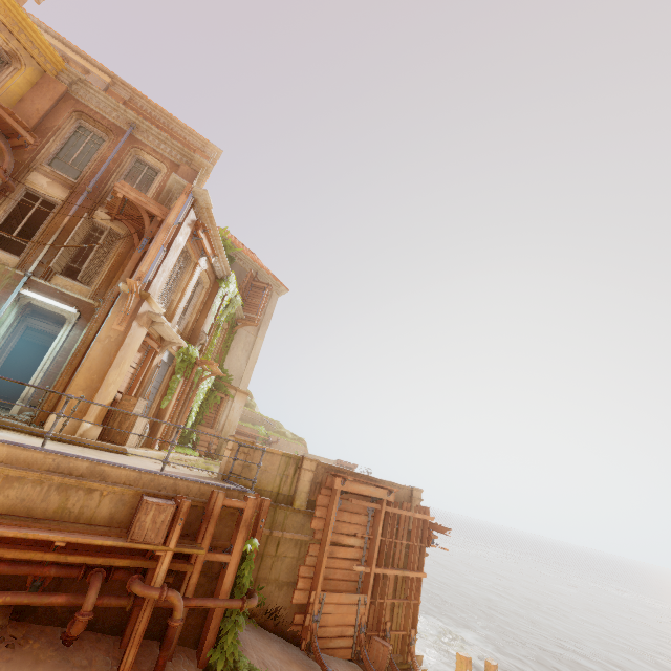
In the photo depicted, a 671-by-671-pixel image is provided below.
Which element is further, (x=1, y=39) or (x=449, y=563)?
(x=449, y=563)

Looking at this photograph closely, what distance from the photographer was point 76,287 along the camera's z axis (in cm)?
1284

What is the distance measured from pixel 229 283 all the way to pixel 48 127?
897cm

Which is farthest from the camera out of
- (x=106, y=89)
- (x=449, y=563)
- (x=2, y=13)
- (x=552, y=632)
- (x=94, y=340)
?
(x=449, y=563)

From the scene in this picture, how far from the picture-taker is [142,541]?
5.75 metres

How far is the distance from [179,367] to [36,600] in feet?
35.1

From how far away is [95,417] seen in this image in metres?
9.84

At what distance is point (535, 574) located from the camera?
245ft

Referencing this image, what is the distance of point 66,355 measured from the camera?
11992mm

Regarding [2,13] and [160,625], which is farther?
[2,13]

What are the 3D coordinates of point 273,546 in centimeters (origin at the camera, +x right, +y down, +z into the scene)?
(-178, 601, 955)

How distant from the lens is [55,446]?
714 centimetres

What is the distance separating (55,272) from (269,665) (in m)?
14.1

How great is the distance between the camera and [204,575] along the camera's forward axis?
6.78 meters

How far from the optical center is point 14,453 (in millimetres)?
5582

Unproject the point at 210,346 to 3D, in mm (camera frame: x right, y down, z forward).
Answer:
(-7008, 616, 18766)

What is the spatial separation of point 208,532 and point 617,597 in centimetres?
10287

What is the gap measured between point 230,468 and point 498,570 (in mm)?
77985

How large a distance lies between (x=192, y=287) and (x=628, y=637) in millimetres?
58974

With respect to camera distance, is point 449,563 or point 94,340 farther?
point 449,563

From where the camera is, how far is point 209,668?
20.4 feet

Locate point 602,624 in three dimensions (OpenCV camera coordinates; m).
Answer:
(33.28, 36.02, 41.84)

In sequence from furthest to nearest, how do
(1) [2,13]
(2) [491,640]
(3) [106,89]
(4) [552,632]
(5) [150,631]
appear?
(4) [552,632] → (2) [491,640] → (3) [106,89] → (1) [2,13] → (5) [150,631]
